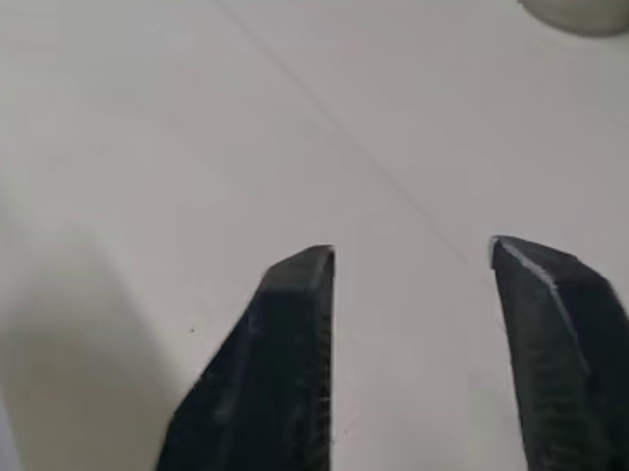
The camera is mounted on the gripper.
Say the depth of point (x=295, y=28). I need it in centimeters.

32.3 centimeters

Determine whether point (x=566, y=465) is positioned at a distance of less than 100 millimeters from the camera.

Yep

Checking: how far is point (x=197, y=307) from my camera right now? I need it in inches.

9.1 inches

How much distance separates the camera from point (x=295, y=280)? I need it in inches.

3.2 inches

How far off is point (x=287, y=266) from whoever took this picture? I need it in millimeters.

87 millimeters

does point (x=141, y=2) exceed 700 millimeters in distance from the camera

Nope

